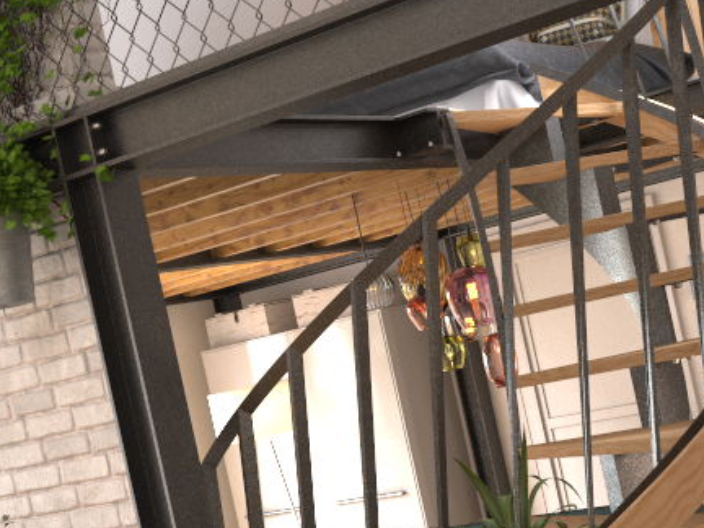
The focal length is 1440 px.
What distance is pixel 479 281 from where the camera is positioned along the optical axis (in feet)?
19.2

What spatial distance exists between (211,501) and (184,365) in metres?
5.69

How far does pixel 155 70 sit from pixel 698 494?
5.18 meters

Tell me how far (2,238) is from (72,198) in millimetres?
207

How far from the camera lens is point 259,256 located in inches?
299

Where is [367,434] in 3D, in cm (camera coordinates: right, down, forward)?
(4, 44, 377)

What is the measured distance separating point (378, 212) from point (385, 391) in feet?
7.21

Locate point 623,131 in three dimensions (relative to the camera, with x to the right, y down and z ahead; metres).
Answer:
(1.07, -0.53, 5.67)

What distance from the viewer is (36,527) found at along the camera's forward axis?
168 inches

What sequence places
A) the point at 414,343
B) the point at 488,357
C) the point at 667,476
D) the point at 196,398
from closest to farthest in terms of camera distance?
the point at 667,476 < the point at 488,357 < the point at 414,343 < the point at 196,398

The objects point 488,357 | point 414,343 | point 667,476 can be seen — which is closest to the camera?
point 667,476

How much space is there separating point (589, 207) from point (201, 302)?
17.5 ft

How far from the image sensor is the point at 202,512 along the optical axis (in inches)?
152

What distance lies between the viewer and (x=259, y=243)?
720cm

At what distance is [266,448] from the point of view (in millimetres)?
9340

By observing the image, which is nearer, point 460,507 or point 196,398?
point 460,507

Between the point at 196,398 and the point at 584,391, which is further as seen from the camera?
the point at 196,398

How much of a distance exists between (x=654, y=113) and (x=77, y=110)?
2324mm

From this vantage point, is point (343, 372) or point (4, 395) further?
point (343, 372)

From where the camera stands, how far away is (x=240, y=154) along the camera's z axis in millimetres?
4363

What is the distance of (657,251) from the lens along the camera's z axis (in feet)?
26.6

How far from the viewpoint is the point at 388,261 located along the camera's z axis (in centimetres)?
375

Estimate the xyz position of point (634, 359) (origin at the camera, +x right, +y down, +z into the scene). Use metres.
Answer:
(0.86, 0.29, 4.34)
